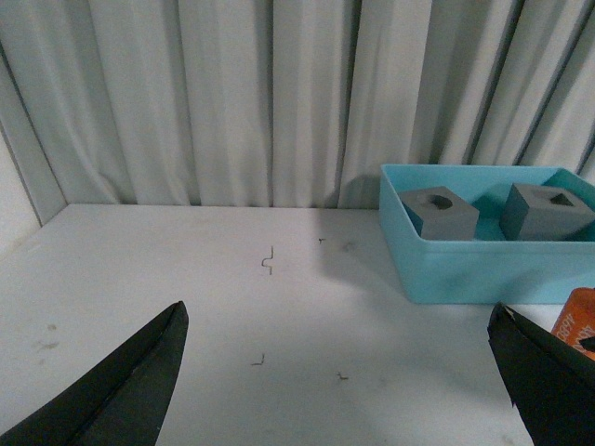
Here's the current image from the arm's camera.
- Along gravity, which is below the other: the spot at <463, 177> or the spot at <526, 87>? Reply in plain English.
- Of the spot at <463, 177> and the spot at <526, 87>, the spot at <463, 177> is lower.
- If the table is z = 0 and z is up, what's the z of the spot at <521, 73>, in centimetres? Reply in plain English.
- Measured up from the table, the spot at <521, 73> is at 24.5 centimeters.
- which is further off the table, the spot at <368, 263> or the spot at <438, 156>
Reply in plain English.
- Of the spot at <368, 263> and the spot at <438, 156>, the spot at <438, 156> is higher.
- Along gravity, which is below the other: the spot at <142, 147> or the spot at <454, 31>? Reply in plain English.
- The one that's lower is the spot at <142, 147>.
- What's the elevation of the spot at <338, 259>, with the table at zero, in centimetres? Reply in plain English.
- Relative to the table, the height of the spot at <338, 259> is 0.0 centimeters.
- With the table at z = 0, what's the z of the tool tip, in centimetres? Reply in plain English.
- The tool tip's height over the table is 26.6 centimeters.
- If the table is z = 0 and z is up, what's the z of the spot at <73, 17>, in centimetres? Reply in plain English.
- Measured up from the table, the spot at <73, 17> is at 30.9 centimeters.
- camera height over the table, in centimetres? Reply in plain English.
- The camera is 33.8 centimeters above the table.
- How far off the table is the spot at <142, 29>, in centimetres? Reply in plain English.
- The spot at <142, 29> is 29.7 centimeters above the table.
